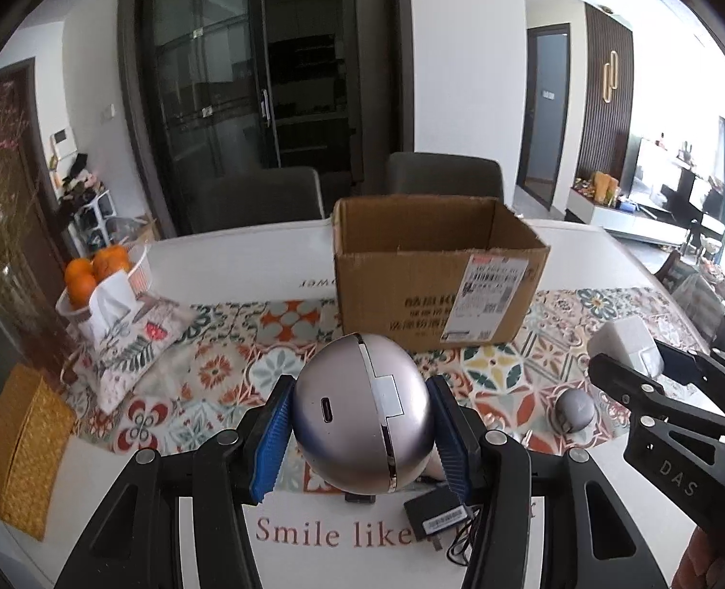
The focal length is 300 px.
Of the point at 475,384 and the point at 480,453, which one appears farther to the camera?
the point at 475,384

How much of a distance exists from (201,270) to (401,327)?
1.498ft

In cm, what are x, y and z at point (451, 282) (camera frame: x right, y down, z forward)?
(9.0, -1.3, 29.1)

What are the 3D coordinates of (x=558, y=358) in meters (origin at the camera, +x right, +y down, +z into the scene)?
(0.280, 0.088, 0.346)

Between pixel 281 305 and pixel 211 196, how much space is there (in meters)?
0.497

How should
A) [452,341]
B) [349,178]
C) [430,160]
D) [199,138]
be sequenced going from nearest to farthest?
[452,341] → [430,160] → [199,138] → [349,178]

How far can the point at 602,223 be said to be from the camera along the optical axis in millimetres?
1925

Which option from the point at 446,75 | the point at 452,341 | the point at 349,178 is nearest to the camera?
the point at 452,341

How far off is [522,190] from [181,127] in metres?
3.568

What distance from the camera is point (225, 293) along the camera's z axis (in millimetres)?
491

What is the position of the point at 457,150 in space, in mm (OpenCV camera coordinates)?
(490, -750, 1344)

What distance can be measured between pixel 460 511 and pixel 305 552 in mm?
146

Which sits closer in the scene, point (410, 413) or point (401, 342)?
point (410, 413)

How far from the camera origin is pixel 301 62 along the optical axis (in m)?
2.468

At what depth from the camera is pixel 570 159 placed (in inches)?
81.91

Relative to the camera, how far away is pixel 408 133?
128.9 centimetres

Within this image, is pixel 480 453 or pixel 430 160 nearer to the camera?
pixel 480 453

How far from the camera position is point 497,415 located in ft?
0.965

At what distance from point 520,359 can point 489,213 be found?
8.26 inches

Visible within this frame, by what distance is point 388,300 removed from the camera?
0.308 m

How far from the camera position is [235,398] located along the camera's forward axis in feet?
1.067

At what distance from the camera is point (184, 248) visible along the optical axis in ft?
2.139

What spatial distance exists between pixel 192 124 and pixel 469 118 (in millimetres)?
1500
